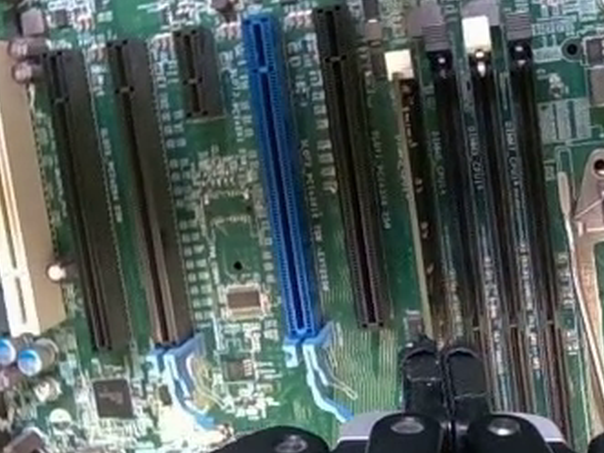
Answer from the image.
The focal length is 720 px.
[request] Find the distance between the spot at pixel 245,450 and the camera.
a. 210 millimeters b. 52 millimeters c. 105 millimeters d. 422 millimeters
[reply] c.
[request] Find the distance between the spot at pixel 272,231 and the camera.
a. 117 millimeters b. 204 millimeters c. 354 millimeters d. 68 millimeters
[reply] b.
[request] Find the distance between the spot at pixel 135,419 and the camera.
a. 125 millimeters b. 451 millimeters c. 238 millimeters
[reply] c.
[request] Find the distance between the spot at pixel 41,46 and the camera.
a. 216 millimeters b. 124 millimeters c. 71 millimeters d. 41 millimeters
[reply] a.
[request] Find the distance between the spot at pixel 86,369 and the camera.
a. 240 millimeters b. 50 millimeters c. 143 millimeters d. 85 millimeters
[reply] a.
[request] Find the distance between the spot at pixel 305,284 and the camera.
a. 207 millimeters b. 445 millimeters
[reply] a.
